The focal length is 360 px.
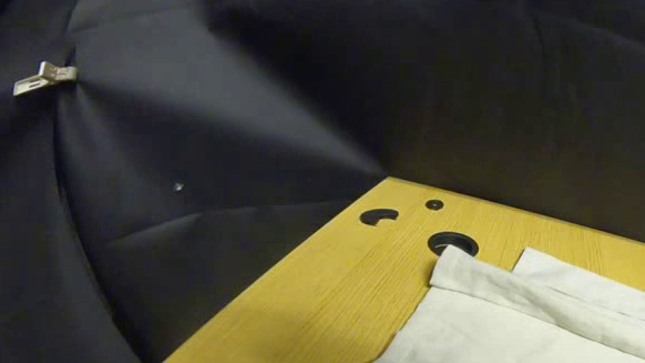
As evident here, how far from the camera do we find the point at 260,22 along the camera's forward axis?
16.76 inches

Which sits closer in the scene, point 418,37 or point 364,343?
point 364,343

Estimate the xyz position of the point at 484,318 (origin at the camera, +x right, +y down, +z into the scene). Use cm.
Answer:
(12.1, 12.0, 23.3)

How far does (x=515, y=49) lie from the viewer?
0.954 feet

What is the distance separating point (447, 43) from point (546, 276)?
286 mm

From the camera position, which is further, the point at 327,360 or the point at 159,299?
the point at 159,299

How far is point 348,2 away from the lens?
35.6cm

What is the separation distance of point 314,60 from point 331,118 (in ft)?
0.298

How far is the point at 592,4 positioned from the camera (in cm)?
21.8

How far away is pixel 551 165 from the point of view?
34.1cm

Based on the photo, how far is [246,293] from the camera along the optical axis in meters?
0.286

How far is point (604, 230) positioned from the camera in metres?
0.340

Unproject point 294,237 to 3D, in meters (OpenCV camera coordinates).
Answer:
(-0.044, 0.091, 0.529)

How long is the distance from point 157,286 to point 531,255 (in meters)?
0.537

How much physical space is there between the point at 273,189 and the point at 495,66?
0.340 meters

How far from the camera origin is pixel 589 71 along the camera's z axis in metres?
0.256

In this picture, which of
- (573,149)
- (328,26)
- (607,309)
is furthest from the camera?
(328,26)

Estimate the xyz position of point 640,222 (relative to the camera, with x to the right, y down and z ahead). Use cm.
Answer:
(37.7, 4.3, 30.0)

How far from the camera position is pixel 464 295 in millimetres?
258

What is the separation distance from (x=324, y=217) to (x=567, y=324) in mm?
373

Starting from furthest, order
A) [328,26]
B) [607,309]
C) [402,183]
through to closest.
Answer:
[402,183] → [328,26] → [607,309]

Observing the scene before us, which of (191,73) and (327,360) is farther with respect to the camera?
(191,73)

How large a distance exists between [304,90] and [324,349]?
1.152 ft
